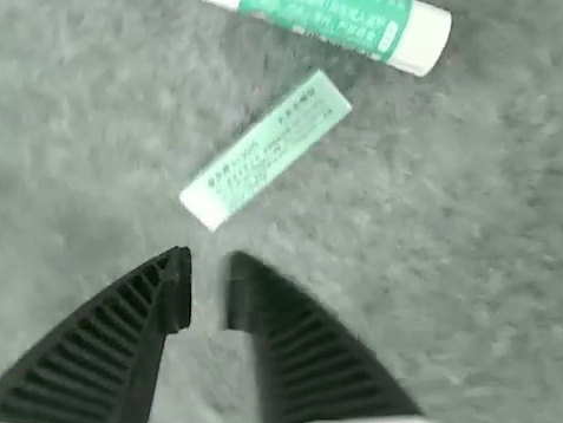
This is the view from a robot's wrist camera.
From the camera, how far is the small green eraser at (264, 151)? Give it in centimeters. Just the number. 16.6
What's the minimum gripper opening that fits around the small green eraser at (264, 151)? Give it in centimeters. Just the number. 1.7
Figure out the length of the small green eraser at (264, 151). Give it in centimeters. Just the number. 6.1
